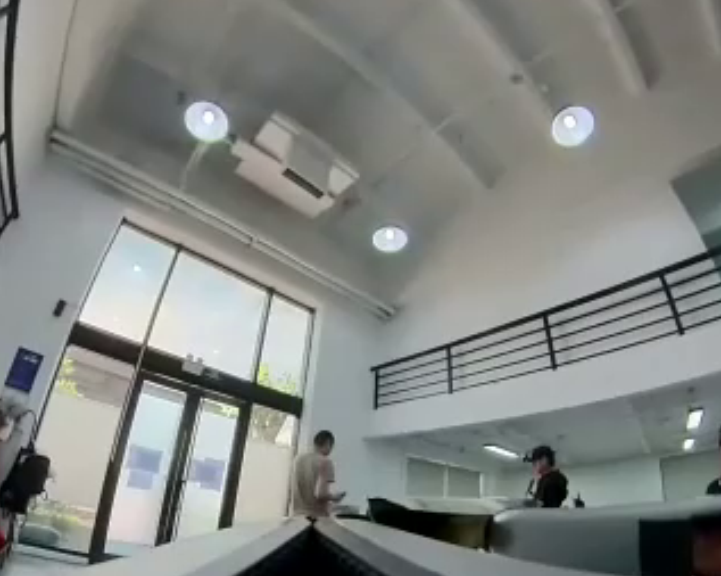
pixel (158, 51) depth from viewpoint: 3.93 meters
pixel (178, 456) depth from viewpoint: 3.73 meters
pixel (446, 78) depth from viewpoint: 4.76 meters
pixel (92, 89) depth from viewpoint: 3.62 meters
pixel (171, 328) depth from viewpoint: 4.39 meters
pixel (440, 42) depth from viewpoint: 4.37 meters
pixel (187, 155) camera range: 5.23 meters
